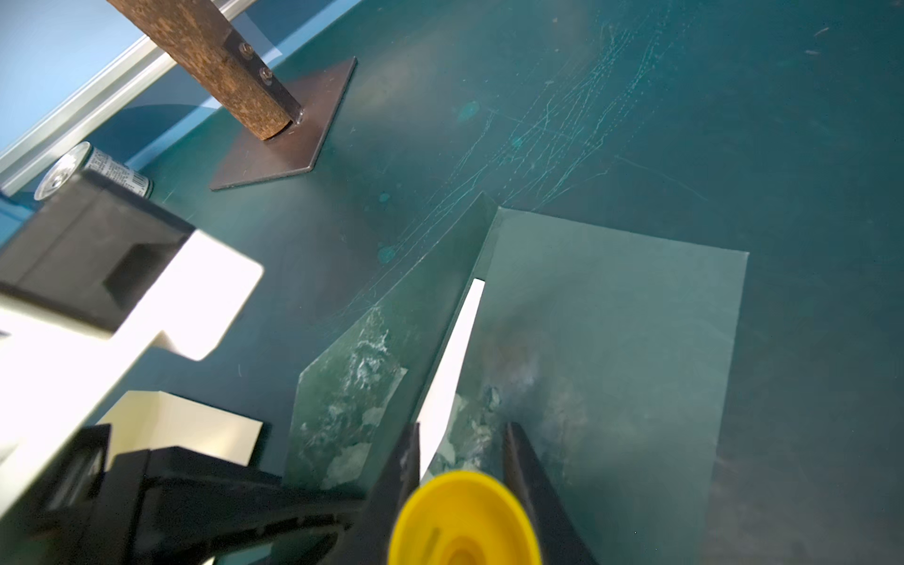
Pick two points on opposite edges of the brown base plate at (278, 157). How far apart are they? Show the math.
Physical size ≈ 16.0 cm
Edges: (241, 185), (351, 73)
Size in the image = sqrt((351 - 241)^2 + (185 - 73)^2) = 157 px
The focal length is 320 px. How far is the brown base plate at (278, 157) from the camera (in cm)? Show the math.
Depth = focal length * physical size / size in the image = 320 * 16.0 / 157 = 32.6 cm
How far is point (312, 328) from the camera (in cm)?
20.9
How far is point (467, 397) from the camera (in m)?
0.16
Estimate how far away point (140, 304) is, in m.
0.09
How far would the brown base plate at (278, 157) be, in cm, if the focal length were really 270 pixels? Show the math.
Depth = focal length * physical size / size in the image = 270 * 16.0 / 157 = 27.5 cm
